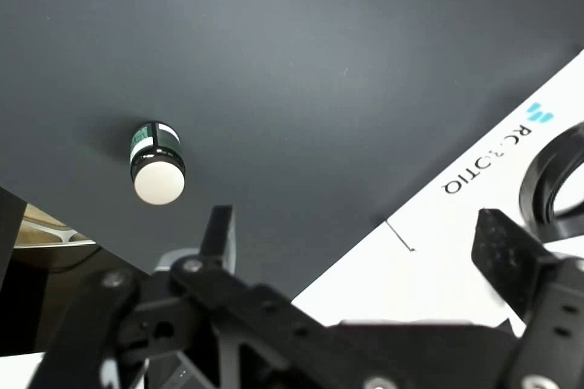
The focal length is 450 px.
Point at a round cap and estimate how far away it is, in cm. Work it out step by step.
Pixel: (158, 181)
Opposite edges: (133, 182), (184, 182)
Apparent span = 184 - 133 = 51 px
True span ≈ 5.4 cm
Depth = focal length · true span / apparent span = 450 · 5.4 / 51 = 47.6 cm
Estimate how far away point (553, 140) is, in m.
0.725
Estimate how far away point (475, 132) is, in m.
0.729
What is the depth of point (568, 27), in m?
0.677
